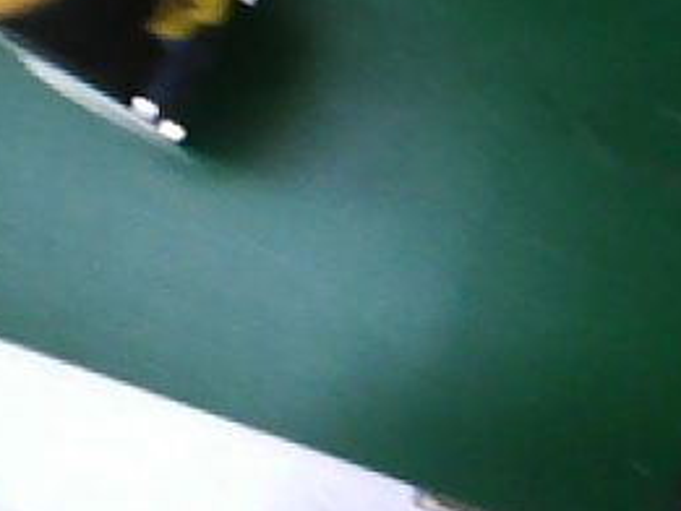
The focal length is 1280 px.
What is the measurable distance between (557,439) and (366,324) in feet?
0.116

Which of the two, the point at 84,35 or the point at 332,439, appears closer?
the point at 84,35

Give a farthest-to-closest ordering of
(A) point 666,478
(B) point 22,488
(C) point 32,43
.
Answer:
(B) point 22,488 > (A) point 666,478 > (C) point 32,43

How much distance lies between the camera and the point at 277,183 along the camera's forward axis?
213 millimetres

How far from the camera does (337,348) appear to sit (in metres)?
0.210

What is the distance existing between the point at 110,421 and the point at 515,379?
111mm

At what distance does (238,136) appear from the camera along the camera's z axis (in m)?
0.215

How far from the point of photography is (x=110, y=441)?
283 millimetres

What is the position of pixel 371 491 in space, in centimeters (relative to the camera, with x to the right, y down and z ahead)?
(0.7, 5.1, 27.6)

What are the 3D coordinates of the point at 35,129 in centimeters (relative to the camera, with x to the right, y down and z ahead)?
(-5.2, -2.2, 21.8)

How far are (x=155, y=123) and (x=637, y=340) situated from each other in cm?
8.3

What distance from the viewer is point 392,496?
0.276m

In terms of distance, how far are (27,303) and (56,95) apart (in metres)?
0.036

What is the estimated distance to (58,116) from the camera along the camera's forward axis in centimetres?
21.8

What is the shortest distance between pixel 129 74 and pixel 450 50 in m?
0.060

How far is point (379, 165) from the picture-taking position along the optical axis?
21.2cm

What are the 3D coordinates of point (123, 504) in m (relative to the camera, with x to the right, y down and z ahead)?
(-0.047, 0.054, 0.281)

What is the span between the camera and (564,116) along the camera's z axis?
210 mm

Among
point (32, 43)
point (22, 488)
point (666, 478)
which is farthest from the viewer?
point (22, 488)

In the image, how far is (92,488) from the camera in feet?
0.925

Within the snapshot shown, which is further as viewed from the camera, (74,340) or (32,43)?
(74,340)

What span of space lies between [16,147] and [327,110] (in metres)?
0.054

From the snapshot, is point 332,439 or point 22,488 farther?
point 22,488
